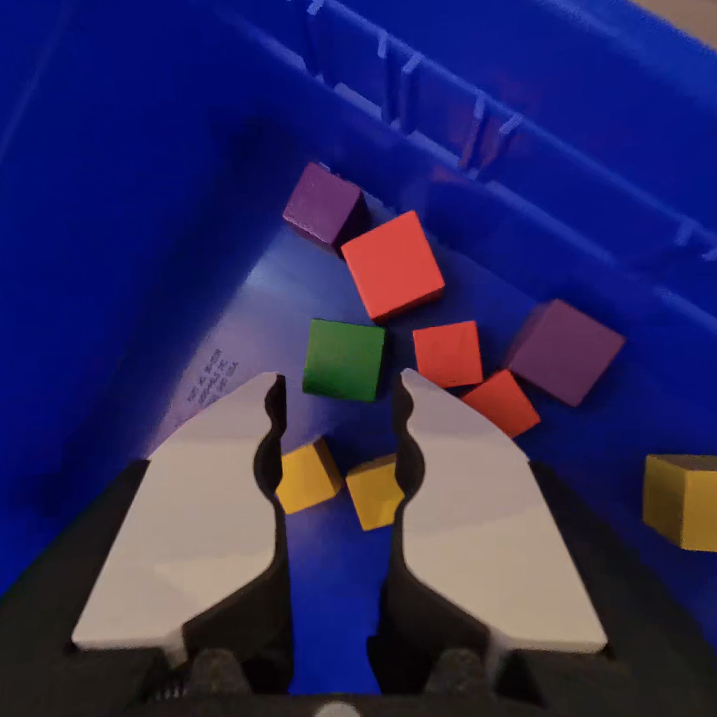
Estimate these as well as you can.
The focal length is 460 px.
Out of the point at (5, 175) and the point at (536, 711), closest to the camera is the point at (536, 711).
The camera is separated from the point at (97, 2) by 4.4 inches.
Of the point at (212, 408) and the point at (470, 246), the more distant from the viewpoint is the point at (470, 246).
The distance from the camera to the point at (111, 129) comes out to 5.2 inches.
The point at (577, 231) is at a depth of 4.7 inches.
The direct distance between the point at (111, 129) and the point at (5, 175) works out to 1.2 inches.
